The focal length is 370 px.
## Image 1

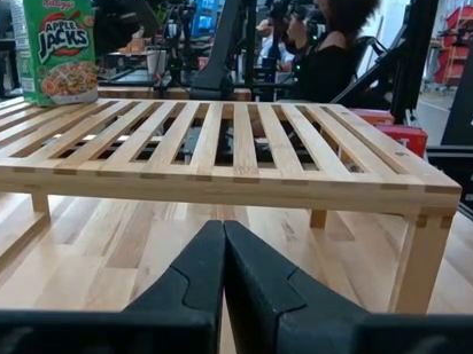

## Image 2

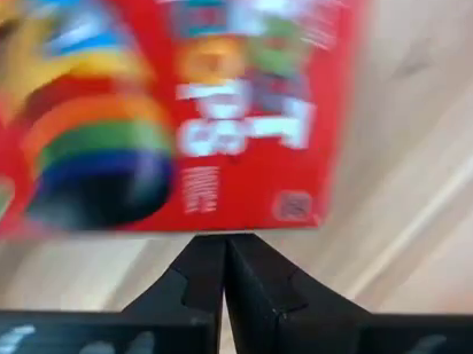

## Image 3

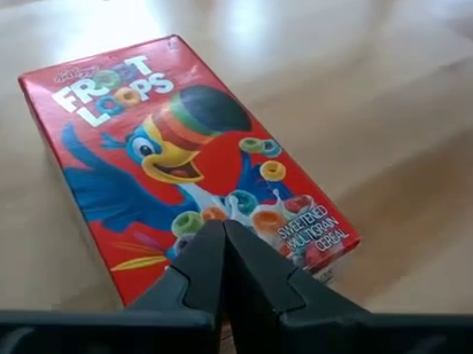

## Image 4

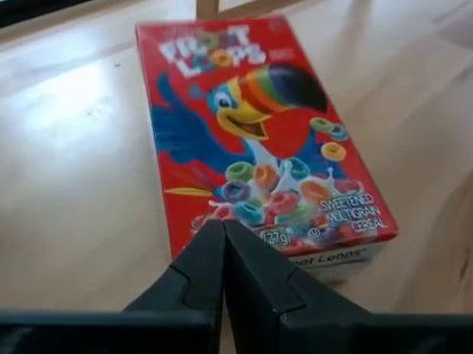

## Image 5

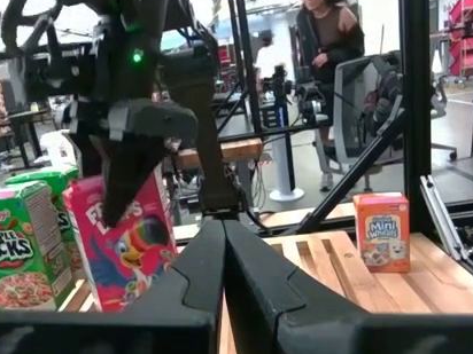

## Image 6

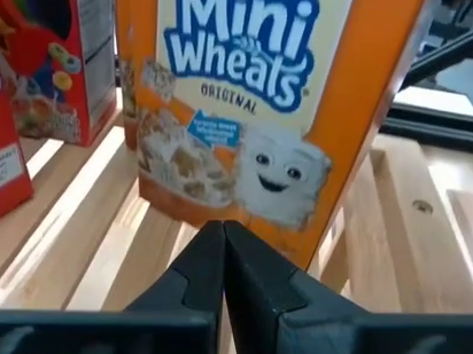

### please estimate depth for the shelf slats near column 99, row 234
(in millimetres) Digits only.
138

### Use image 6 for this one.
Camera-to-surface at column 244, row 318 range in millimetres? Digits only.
79

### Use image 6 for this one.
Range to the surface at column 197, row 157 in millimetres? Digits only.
127

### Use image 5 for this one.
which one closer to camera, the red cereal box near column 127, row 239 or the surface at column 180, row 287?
surface at column 180, row 287

